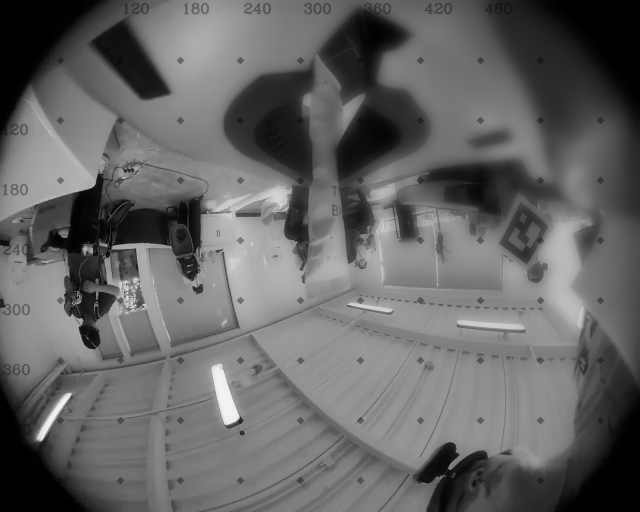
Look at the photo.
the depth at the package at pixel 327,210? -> about 0.09 metres
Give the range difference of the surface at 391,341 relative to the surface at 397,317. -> about -0.83 metres
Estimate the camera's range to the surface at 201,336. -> about 2.55 metres
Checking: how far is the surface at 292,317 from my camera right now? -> about 3.72 metres
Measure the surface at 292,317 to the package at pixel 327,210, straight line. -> about 4.02 metres
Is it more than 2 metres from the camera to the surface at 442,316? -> yes
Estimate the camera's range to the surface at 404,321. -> about 3.02 metres
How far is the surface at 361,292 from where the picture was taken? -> about 4.88 metres
